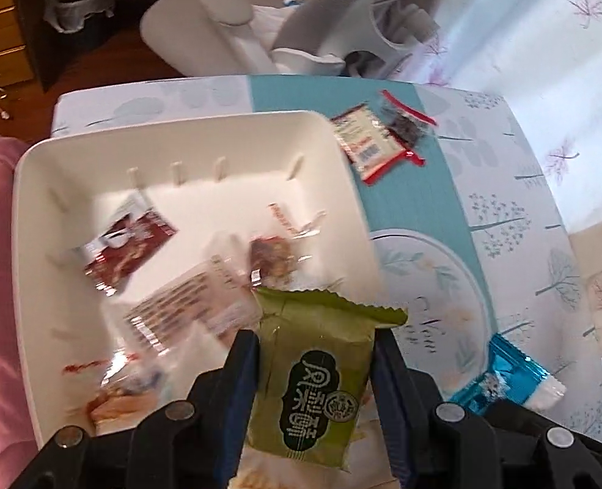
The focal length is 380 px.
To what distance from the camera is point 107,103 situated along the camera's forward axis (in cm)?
33.8

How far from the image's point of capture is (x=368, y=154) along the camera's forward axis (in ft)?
1.267

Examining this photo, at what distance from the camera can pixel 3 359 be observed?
1.196 feet

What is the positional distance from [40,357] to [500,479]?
25.2 centimetres

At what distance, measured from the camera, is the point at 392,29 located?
0.563m

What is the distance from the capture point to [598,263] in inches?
16.66

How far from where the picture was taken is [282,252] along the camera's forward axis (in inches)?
12.02

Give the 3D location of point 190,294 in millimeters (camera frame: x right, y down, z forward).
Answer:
(-78, 35, 258)

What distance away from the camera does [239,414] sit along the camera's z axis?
9.1 centimetres

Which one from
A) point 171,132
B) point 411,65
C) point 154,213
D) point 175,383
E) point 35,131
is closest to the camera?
point 175,383

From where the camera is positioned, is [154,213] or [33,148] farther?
[154,213]

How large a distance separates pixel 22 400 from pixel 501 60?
871mm

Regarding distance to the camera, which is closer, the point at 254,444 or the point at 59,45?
the point at 254,444

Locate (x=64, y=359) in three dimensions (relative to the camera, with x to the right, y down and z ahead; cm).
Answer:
(-17.6, 8.5, 23.1)

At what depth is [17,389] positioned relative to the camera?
372 millimetres

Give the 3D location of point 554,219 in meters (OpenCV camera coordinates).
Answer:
(0.383, -0.038, 0.476)

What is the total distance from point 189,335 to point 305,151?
0.602ft

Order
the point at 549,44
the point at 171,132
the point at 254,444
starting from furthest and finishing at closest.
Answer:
the point at 549,44 → the point at 171,132 → the point at 254,444

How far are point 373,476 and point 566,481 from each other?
244mm

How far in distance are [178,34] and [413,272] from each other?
2.056 feet

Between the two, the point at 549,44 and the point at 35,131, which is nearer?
the point at 549,44

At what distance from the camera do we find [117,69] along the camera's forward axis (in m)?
1.096

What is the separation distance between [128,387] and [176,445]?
0.625 ft
